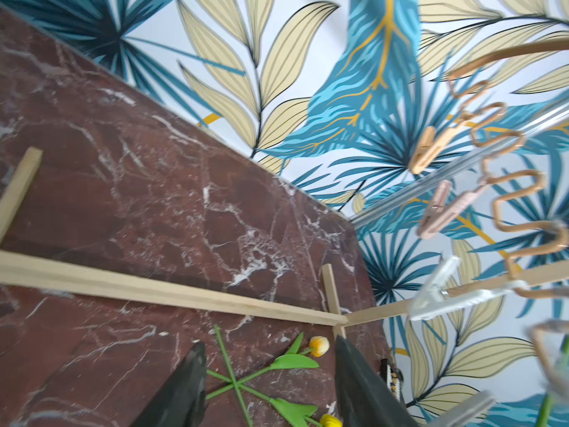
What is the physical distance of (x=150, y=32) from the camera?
1.351 ft

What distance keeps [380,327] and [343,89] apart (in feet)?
2.14

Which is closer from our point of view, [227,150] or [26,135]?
[26,135]

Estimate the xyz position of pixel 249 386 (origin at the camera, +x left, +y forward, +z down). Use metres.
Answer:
(0.055, 0.370, 0.250)

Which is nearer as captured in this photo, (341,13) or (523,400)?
(341,13)

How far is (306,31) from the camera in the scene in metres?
0.46

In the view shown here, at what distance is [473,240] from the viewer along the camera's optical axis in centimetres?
73.7

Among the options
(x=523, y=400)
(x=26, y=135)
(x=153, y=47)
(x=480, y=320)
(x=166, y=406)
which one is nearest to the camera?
(x=166, y=406)

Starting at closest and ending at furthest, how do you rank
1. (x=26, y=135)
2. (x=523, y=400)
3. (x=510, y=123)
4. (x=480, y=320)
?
(x=26, y=135)
(x=523, y=400)
(x=480, y=320)
(x=510, y=123)

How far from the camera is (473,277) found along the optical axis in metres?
0.71

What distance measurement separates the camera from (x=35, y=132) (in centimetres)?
29.9

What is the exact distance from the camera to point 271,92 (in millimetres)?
538

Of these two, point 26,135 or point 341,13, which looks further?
point 341,13

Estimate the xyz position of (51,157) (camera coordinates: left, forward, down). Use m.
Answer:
(0.306, 0.300, -0.069)

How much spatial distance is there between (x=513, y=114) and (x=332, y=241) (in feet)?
1.93

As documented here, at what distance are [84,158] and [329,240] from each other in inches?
24.98

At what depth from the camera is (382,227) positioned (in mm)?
947

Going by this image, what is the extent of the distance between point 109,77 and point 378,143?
0.65 meters

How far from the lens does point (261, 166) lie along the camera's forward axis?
2.180ft

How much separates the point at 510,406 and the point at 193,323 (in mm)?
750

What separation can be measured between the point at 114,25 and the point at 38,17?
11.2 centimetres

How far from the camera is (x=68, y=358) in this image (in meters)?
0.24

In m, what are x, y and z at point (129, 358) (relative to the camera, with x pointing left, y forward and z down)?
(0.183, 0.275, 0.159)
